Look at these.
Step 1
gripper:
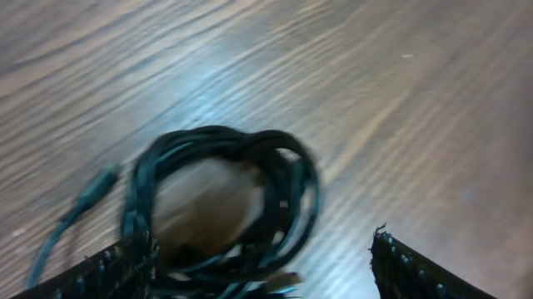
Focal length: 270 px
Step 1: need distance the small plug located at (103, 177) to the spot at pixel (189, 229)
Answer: Roughly 6.2 centimetres
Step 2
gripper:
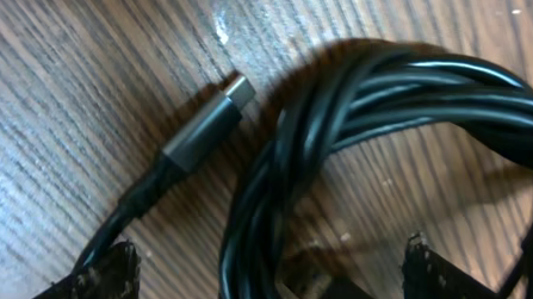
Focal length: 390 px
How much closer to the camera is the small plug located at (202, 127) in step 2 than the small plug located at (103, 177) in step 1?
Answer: 6.7 centimetres
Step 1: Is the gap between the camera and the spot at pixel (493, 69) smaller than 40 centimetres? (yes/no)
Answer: Yes
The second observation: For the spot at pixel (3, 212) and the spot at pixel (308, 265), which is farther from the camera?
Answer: The spot at pixel (308, 265)
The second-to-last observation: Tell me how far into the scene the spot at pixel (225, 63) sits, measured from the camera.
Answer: Roughly 18.4 centimetres
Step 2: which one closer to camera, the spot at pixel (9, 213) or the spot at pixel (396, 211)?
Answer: The spot at pixel (9, 213)
